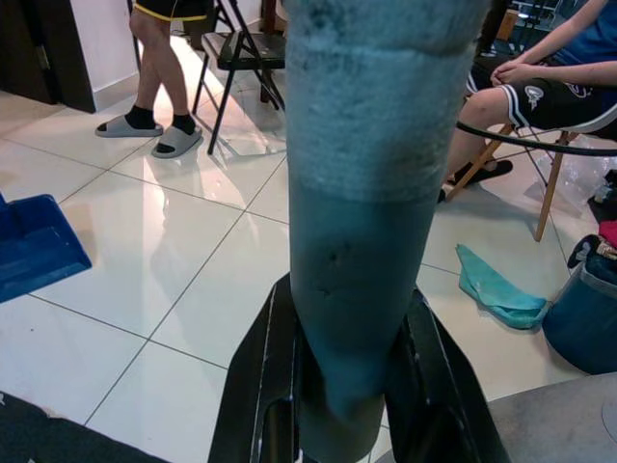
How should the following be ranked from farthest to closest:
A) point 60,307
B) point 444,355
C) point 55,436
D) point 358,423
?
point 60,307, point 55,436, point 358,423, point 444,355

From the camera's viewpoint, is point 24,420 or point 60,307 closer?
point 24,420

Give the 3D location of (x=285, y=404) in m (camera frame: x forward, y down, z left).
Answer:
(0.065, 0.028, 0.004)

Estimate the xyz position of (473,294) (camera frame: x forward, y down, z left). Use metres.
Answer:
(1.272, 0.199, -0.528)

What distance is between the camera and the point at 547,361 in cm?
109.5

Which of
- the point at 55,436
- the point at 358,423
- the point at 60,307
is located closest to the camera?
the point at 358,423

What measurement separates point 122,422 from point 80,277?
18.73 inches

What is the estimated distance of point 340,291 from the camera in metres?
0.06

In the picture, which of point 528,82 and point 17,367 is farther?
point 528,82

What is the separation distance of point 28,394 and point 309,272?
42.78 inches

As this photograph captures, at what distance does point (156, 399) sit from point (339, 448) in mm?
936

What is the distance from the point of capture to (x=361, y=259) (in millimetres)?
60

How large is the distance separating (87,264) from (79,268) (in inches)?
0.89

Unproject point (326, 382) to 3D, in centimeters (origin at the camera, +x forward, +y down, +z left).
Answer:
(7.7, 2.9, -0.3)

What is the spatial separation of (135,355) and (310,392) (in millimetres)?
1021

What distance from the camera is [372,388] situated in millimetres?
76

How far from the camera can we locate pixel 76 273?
45.14 inches

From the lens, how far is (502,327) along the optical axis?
1.18 meters

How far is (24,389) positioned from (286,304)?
107.7cm

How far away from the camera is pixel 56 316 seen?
3.355 feet

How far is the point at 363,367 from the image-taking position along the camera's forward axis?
73 millimetres

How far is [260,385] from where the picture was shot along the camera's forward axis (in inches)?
2.59
